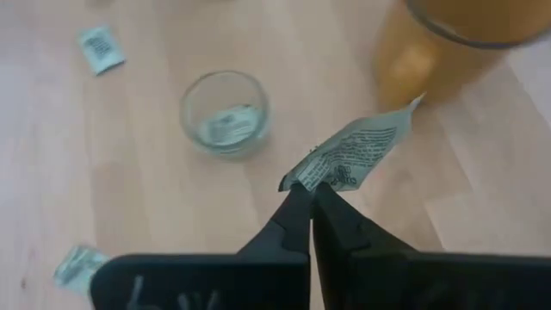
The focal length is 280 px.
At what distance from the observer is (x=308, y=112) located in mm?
267

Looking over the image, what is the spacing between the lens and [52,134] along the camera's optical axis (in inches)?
10.45

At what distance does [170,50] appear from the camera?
292mm

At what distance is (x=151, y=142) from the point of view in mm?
260

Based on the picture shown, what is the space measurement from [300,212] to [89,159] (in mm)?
250

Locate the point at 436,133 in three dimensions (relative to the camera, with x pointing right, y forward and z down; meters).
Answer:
(0.150, 0.258, -0.020)

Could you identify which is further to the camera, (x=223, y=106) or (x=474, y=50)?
(x=223, y=106)

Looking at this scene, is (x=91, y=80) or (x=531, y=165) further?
(x=91, y=80)

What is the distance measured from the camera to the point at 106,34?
0.980 feet

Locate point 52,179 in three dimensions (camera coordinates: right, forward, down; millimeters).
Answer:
(-202, 251, 23)

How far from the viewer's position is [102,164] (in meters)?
0.254

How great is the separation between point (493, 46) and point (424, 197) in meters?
0.124

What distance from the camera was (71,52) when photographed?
29.4cm

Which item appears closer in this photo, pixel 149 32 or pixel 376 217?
pixel 376 217

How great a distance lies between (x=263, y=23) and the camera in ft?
0.984

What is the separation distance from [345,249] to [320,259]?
19 mm

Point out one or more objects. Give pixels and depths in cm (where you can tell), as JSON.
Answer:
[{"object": "amber mug", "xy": [448, 43], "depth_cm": 18.0}, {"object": "small clear cup", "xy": [225, 113]}]

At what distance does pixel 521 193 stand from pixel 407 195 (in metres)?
0.098
